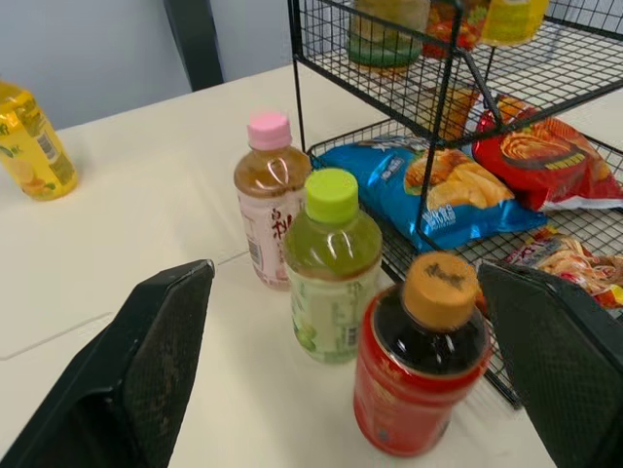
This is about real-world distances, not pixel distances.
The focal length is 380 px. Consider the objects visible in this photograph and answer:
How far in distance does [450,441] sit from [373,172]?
0.220m

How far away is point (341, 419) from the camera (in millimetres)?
267

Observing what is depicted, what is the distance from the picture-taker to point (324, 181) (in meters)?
0.211

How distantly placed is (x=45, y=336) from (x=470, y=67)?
1.257 feet

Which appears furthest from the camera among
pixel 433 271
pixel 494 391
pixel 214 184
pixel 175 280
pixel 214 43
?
pixel 214 43

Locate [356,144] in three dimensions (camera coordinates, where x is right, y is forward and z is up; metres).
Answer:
(0.042, 0.378, 0.088)

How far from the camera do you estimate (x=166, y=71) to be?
0.778 m

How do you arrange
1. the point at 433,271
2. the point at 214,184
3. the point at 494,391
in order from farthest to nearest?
the point at 214,184, the point at 494,391, the point at 433,271

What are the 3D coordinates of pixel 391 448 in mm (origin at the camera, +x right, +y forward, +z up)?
(48, 234, -131)

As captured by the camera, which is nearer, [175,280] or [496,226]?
[175,280]

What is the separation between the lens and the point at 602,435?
0.062 m

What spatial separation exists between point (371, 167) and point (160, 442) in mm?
313

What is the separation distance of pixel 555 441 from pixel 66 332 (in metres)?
0.369

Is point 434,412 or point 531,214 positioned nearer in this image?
point 434,412

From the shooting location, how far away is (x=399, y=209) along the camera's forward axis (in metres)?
0.311

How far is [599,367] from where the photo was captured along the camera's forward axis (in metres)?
0.062

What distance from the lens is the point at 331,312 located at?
0.245m

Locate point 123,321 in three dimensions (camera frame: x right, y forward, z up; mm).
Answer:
(-34, 67, -15)

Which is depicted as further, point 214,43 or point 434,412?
point 214,43

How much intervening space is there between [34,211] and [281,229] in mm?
342

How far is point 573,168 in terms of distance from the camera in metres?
0.329

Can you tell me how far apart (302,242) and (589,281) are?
206 millimetres

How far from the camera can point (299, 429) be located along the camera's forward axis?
0.866 ft
